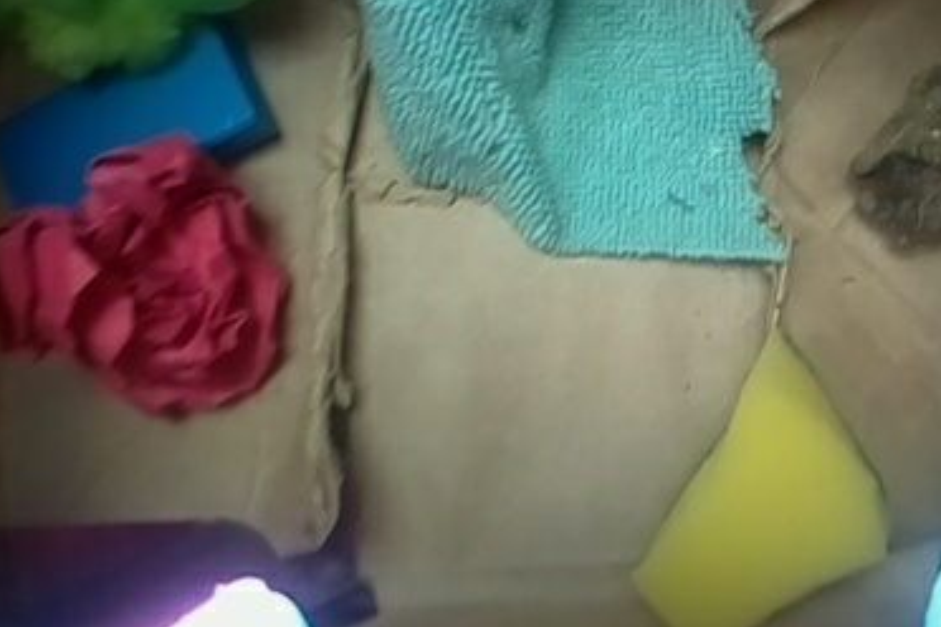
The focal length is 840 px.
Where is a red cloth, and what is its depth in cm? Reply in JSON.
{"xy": [150, 281], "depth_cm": 17.0}
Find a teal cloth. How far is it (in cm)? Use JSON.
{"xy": [572, 77], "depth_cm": 20.4}
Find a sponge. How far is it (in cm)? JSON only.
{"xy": [780, 519], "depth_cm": 16.8}
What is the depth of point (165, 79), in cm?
19.1
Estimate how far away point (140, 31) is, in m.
0.178
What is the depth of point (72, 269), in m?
0.151
